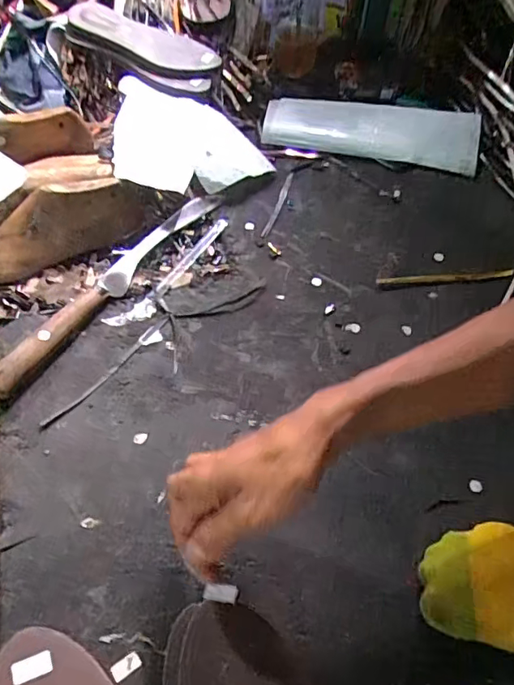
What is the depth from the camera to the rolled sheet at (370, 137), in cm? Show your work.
Opposite edges: (265, 111), (479, 146)
Real size across the line of sight ≈ 31.8 cm
Size in the image = √((479 − 265)² + (146 − 111)²) = 217 px
Focal length ≈ 520 px
Distance from the camera = focal length × real size ÷ size in the image = 520 × 31.8 ÷ 217 = 76.2 cm
